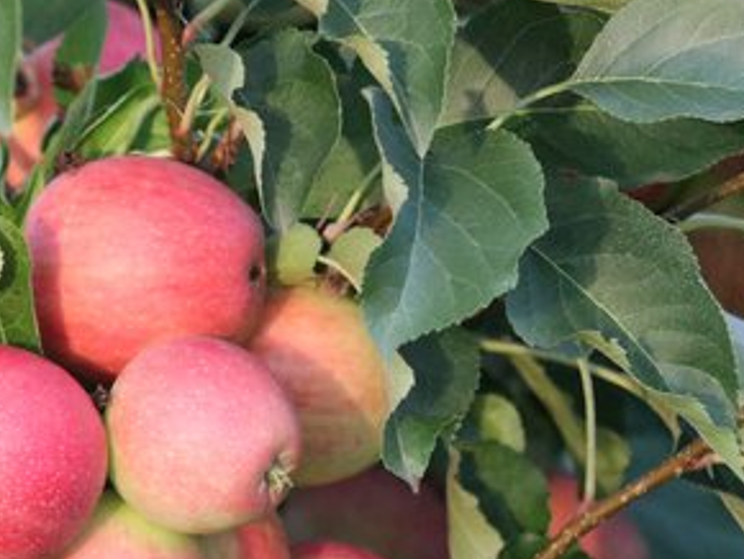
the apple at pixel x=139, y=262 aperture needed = 6 cm
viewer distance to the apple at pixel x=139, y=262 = 80 cm
